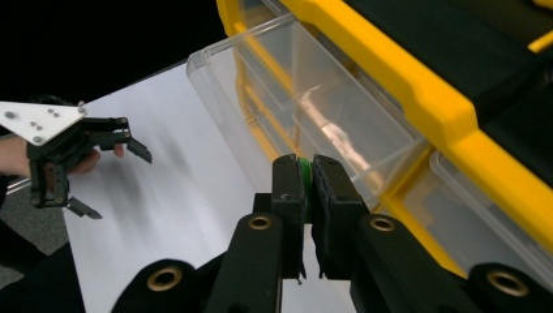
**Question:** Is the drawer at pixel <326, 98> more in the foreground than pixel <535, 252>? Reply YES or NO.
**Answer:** NO.

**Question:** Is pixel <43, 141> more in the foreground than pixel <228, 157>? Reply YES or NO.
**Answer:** YES.

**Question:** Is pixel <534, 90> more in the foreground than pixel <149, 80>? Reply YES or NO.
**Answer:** YES.

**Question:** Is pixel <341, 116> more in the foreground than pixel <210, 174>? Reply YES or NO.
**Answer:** YES.

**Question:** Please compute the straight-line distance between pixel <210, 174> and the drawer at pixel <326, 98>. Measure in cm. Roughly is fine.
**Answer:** Approximately 30cm.

